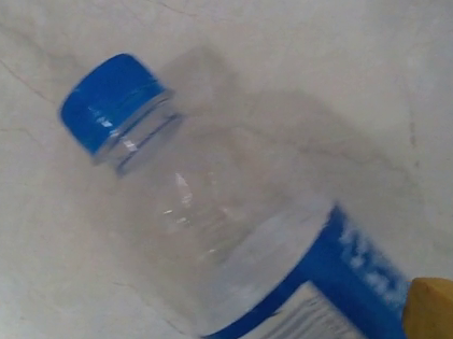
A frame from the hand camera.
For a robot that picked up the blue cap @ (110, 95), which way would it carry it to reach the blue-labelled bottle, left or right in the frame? right
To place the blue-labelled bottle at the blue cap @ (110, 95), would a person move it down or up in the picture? up
